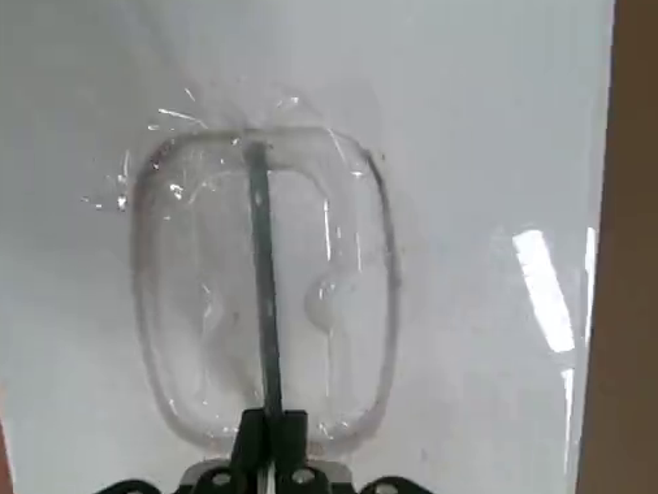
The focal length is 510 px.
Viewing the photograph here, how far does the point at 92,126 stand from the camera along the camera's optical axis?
16.1 cm

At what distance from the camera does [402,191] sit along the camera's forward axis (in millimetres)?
169

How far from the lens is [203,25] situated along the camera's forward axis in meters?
0.15

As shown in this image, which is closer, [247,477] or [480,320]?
[247,477]

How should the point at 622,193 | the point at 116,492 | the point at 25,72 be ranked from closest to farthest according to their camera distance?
the point at 116,492, the point at 25,72, the point at 622,193

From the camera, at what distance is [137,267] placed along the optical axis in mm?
168

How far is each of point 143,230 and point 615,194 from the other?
16.5 centimetres

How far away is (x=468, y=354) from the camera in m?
0.18

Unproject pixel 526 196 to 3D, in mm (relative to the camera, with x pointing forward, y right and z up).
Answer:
(172, 66, 17)

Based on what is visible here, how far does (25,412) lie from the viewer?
17.5cm

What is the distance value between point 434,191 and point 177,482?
13.9 centimetres

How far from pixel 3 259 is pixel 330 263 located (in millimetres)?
112

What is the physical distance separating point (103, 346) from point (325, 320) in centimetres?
7.9

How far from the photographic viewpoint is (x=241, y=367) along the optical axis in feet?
0.57

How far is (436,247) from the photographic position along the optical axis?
0.17 metres

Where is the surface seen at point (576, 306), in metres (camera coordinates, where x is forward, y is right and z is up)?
(0.183, 0.089, -0.021)
